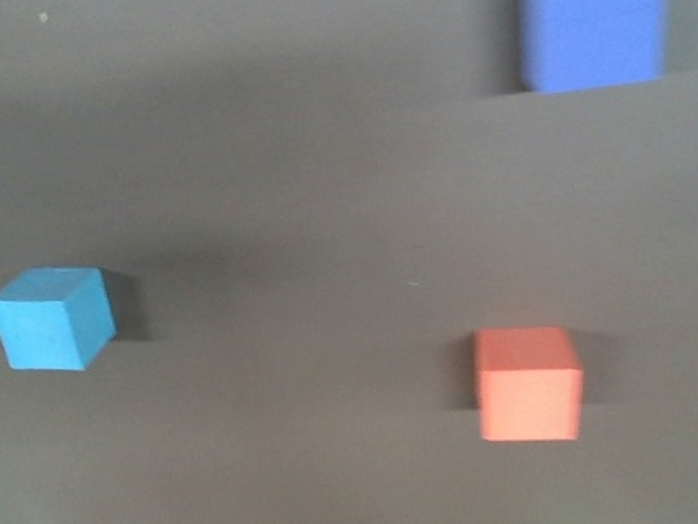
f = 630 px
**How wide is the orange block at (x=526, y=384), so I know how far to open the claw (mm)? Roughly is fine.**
75

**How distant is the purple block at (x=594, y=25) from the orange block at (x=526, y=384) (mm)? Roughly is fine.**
229

